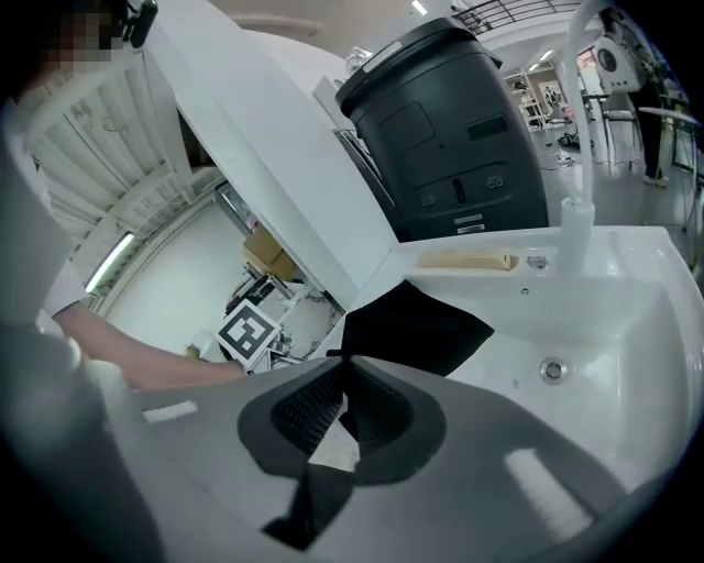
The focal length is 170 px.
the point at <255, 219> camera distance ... 188 centimeters
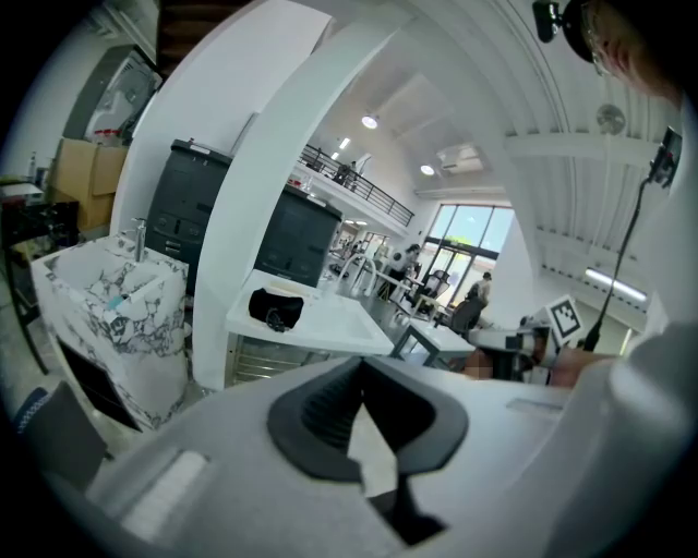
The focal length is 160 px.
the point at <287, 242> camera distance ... 107 centimeters
